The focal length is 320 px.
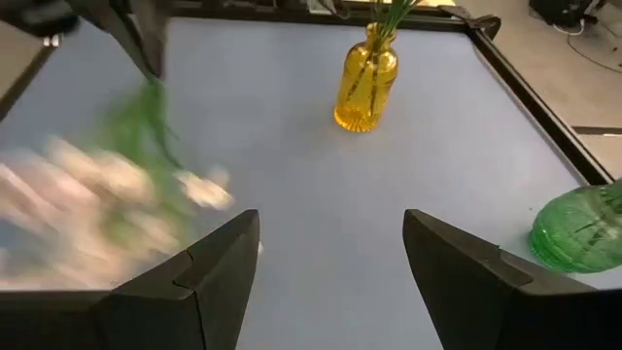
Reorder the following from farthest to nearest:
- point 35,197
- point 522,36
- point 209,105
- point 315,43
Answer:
point 522,36 > point 315,43 > point 209,105 > point 35,197

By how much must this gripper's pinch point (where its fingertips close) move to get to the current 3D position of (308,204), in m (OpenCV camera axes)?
(-0.011, 0.016, 0.228)

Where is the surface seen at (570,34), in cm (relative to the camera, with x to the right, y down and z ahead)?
(226.6, -119.4, 269.2)

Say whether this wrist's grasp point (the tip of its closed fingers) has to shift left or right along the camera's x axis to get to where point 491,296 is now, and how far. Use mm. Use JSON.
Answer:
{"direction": "right", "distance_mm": 27}

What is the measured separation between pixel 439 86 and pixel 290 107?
0.845 ft

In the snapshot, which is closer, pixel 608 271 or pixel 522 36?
pixel 608 271

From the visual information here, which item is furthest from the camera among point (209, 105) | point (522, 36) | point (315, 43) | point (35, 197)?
point (522, 36)

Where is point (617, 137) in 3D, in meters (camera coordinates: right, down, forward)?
(1.806, -0.205, 1.823)

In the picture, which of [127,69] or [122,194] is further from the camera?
[127,69]

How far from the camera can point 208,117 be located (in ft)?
1.339

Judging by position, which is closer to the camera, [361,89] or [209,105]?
[361,89]

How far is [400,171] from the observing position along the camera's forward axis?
384 mm

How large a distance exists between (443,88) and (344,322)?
0.407 meters

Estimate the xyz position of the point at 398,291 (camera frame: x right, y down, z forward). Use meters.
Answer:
(0.083, 0.109, 0.288)

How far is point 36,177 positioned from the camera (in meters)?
0.323

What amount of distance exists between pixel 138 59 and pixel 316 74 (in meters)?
0.281

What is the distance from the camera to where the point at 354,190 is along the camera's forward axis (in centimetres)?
35.7

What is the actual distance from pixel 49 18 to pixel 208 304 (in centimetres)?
33.2

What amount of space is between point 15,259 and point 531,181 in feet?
1.824

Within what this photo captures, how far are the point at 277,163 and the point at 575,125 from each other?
223.5 centimetres

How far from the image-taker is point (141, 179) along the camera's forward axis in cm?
33.6

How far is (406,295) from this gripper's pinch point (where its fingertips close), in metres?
0.215

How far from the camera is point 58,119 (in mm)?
379

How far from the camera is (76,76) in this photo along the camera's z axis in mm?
433

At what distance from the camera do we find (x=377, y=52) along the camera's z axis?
35.3cm

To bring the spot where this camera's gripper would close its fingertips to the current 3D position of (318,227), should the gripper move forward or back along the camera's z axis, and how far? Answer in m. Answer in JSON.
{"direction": "forward", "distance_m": 0.211}

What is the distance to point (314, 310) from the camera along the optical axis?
0.269 meters
